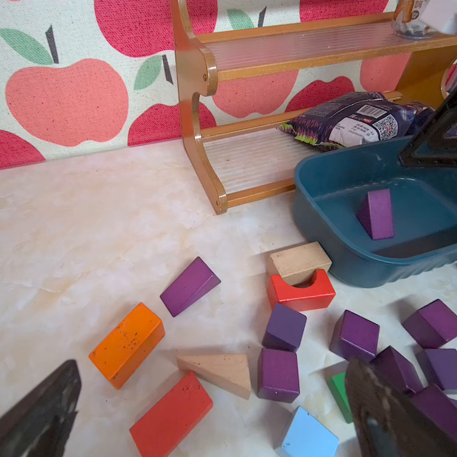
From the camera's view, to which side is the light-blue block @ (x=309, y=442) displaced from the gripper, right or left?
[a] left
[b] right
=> [b] right
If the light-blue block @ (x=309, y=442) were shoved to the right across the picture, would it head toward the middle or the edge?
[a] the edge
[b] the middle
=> [a] the edge
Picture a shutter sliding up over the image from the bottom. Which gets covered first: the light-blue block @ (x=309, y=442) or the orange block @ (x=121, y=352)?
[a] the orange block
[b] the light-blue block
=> [b] the light-blue block
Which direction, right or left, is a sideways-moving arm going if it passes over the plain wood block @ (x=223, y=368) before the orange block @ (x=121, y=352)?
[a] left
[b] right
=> [a] left
